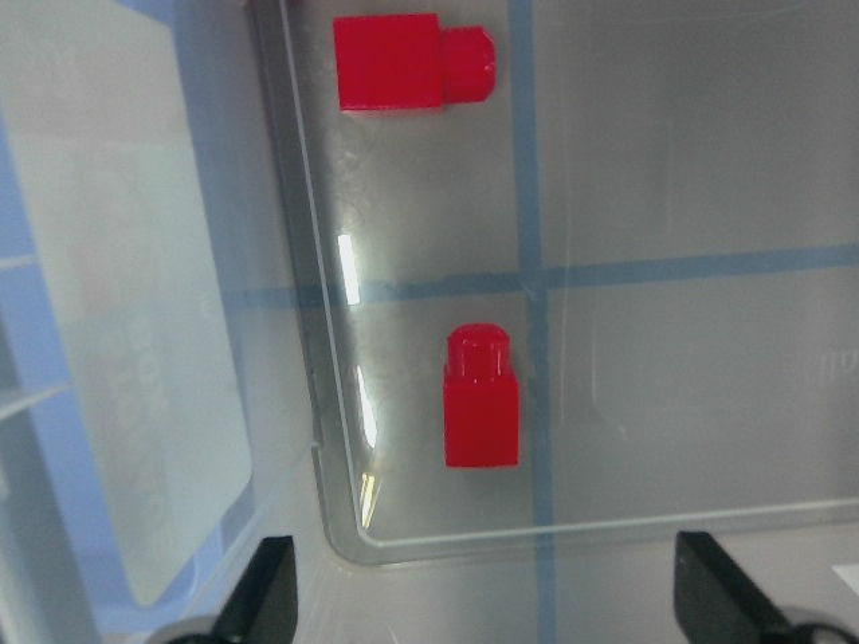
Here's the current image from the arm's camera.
Tell me if the tool tip is pointed at the red block at (x=481, y=388) with no more than 0.04 m of miss. yes
Along the approach axis, how far is the red block at (x=481, y=388) ahead of the jaws? 0.094 m
